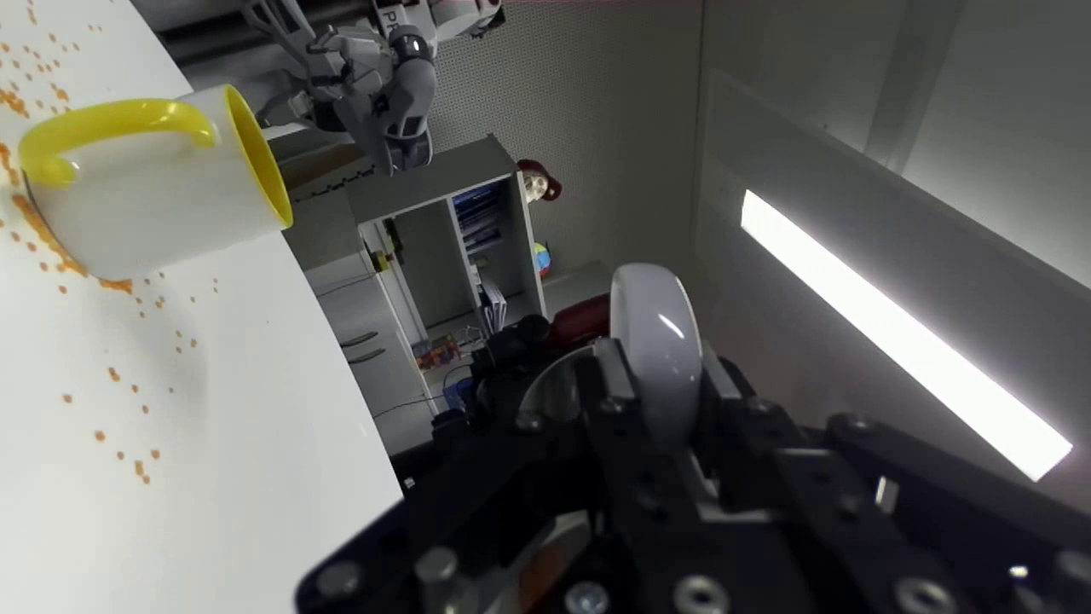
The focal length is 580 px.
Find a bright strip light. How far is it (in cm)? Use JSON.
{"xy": [895, 334], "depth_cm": 190.3}
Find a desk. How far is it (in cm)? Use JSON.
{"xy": [264, 478], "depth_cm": 41.0}
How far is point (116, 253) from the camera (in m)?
0.293
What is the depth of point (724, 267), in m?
3.189
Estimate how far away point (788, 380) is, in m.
3.006
